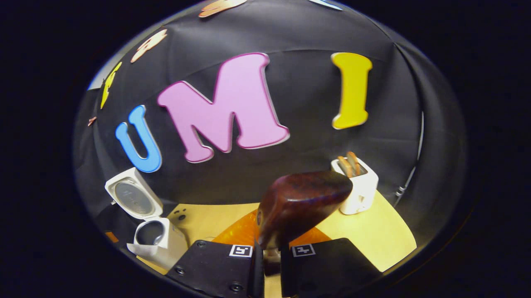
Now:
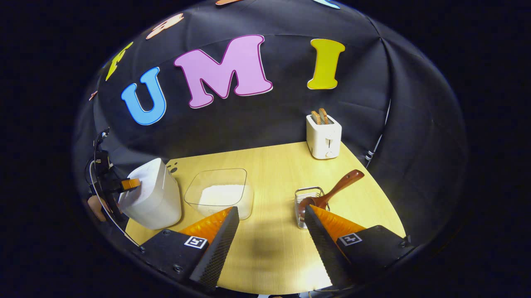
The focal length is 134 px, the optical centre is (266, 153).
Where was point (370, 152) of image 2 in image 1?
[401, 188]
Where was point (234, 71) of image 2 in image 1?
[233, 113]
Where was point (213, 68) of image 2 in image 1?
[204, 110]
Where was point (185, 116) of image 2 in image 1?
[184, 170]
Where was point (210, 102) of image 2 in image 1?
[210, 156]
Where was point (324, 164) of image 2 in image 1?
[353, 218]
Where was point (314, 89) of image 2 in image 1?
[341, 128]
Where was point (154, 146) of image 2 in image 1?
[160, 191]
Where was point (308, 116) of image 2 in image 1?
[334, 162]
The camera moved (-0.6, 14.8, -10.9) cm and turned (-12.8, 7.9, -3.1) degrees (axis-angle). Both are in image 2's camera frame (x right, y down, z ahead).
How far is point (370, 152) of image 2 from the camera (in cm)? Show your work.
In image 1: (401, 188)
Lens distortion: too large to triangulate
Estimated depth ≈ 63.1 cm
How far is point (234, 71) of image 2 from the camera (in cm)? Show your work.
In image 1: (233, 113)
Lens distortion: too large to triangulate
Estimated depth ≈ 39.9 cm
